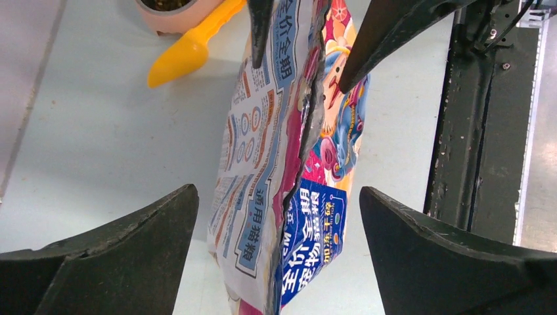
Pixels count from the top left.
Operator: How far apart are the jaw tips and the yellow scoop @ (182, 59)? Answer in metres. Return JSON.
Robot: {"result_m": 0.378}
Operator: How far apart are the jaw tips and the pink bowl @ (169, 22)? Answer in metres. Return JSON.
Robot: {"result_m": 0.444}
